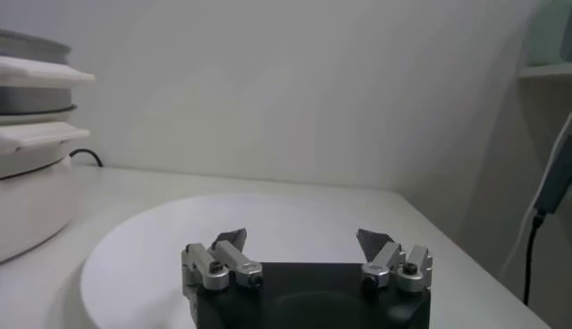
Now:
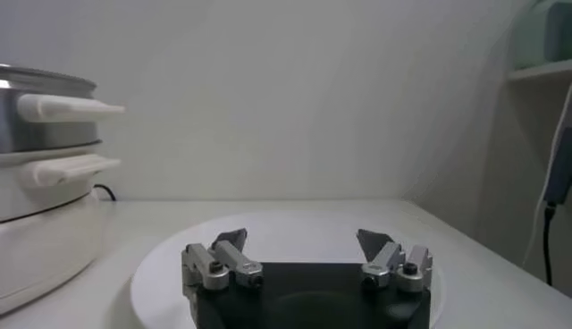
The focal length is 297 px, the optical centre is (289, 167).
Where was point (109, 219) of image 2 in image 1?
[91, 186]
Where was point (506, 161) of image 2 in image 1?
[504, 162]
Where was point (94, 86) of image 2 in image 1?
[68, 49]
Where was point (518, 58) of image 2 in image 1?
[533, 55]
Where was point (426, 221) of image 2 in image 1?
[410, 217]
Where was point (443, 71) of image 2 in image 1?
[451, 63]
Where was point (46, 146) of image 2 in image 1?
[7, 111]
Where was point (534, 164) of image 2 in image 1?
[533, 167]
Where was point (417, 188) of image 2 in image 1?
[409, 181]
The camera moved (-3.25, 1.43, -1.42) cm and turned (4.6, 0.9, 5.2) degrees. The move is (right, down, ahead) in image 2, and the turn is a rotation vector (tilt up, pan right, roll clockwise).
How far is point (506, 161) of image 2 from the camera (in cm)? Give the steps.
In image 1: (504, 162)
Lens distortion: small
With the camera's turn undone = (504, 162) rotated by (-4.6, -0.9, -5.2) degrees = (497, 167)
Shift in x = 497 - 506 = -9 px, too small to triangulate
Depth by eye ~ 70.8 cm
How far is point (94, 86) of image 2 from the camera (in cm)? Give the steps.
In image 1: (68, 49)
Lens distortion: small
With the camera's turn undone = (68, 49) rotated by (-4.6, -0.9, -5.2) degrees = (58, 95)
Shift in x = 58 - 94 = -36 px
Pixels from centre = 58 - 289 = -231 px
Depth = (focal length * move right - pixels from centre * move ahead) / shift = (297 * (-3.25) - (-231) * (-1.42)) / (-36) = (-965.25 - 328.02) / (-36) = -1293.27 / (-36) = 35.9 cm
